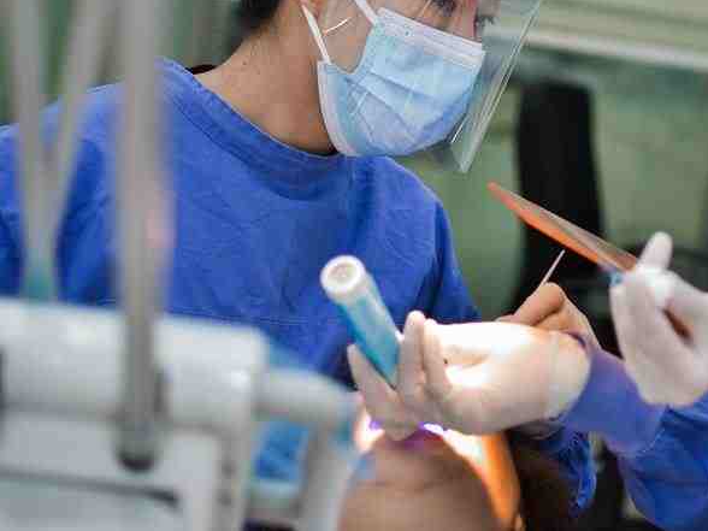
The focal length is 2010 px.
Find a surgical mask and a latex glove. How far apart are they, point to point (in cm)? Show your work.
Surgical mask: pixel (394, 84), depth ≈ 173.5 cm
Latex glove: pixel (473, 376), depth ≈ 146.1 cm
Difference across the image ≈ 23.4 cm
Depth difference = 173.5 − 146.1 = 27.4 cm
Straight-line distance = √(difference across the image² + depth difference²) = √(23.4² + 27.4²) = 36.0 cm
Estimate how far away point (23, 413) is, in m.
1.03
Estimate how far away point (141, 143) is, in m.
0.98
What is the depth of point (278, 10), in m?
1.79
